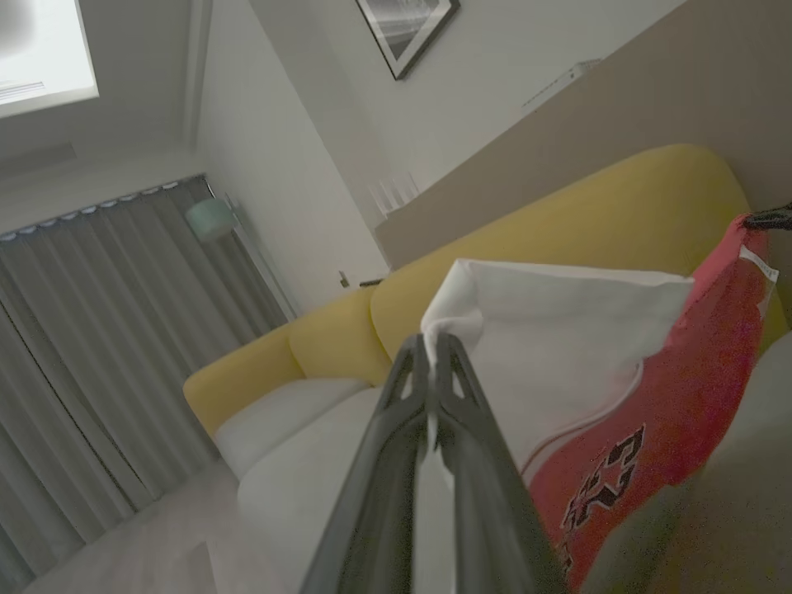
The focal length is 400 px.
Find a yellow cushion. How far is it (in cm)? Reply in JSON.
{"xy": [636, 219], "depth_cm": 63.6}
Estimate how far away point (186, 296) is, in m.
3.018
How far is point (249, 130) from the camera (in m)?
2.202
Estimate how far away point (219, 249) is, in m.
3.192
